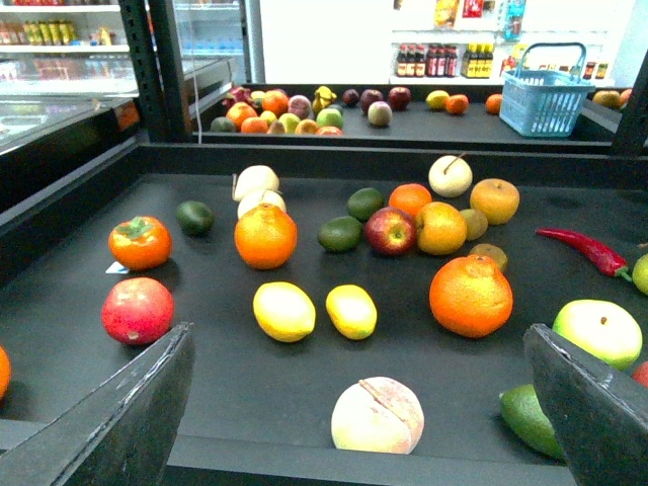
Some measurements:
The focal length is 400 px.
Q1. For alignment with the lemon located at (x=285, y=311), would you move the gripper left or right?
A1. Left.

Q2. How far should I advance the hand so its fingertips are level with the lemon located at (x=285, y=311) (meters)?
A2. Approximately 0.315 m.

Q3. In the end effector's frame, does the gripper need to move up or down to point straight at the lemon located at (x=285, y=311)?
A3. Down.

